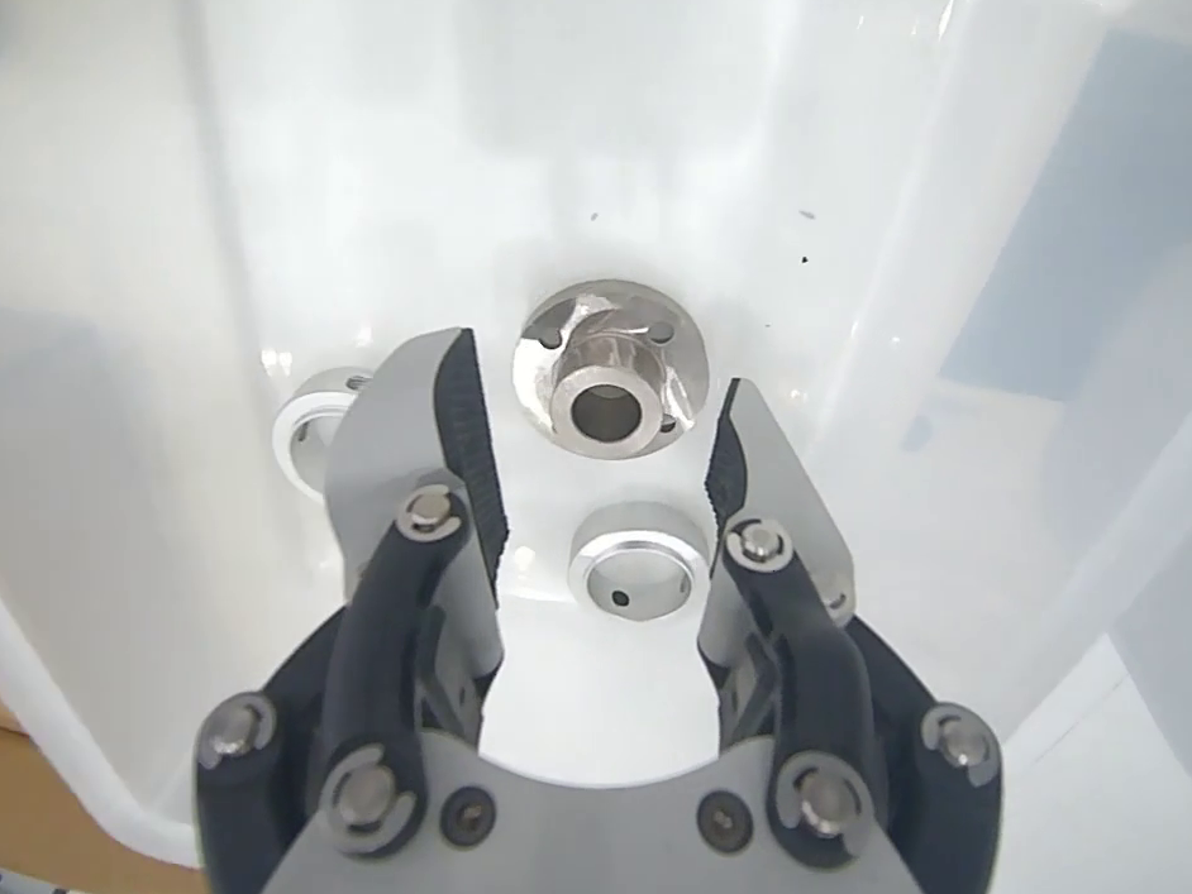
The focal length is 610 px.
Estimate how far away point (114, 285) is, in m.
0.179
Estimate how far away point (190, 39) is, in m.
0.143
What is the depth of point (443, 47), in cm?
14.1
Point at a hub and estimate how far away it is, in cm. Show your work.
Position in the image: (618, 353)
Endpoints: (513, 369), (707, 369)
Size in pixels = 707 - 513 = 194 px
Physical size: about 5.4 cm
Depth = focal length * physical size / size in pixels = 610 * 5.4 / 194 = 17.0 cm
